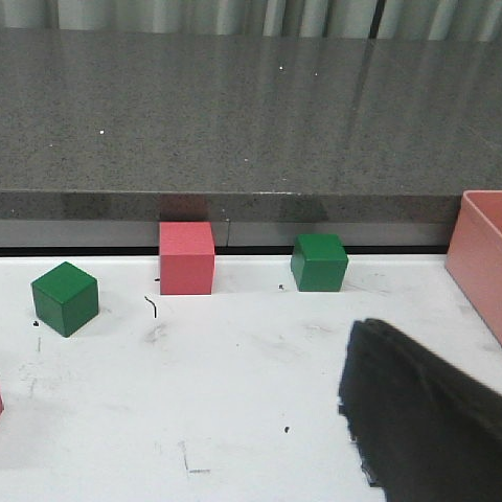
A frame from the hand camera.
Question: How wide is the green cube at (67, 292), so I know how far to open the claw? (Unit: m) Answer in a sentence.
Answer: In reality, the green cube at (67, 292) is 0.070 m wide.

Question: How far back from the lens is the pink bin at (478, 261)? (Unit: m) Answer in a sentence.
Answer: The image puts the pink bin at (478, 261) at a depth of 0.565 m.

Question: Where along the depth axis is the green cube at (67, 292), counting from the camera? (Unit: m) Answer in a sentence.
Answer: The camera's distance to the green cube at (67, 292) comes out to 0.510 m.

